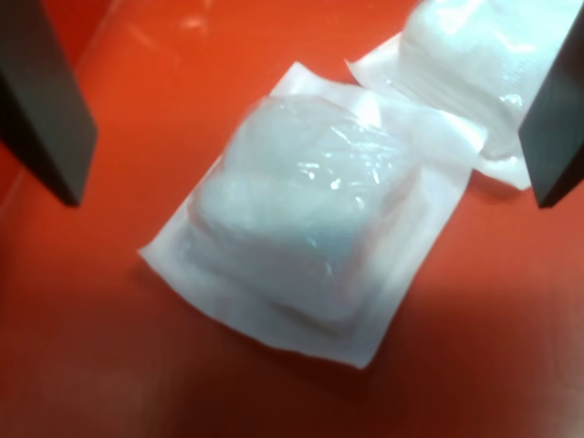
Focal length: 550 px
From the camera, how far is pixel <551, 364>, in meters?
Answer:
0.136 m
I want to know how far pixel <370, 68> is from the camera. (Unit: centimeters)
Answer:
19.0 cm
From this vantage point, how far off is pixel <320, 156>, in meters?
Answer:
0.141 m
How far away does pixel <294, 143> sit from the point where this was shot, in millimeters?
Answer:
144 mm
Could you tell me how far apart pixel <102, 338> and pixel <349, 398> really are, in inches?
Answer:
2.6 in
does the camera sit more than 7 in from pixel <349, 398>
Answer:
nope
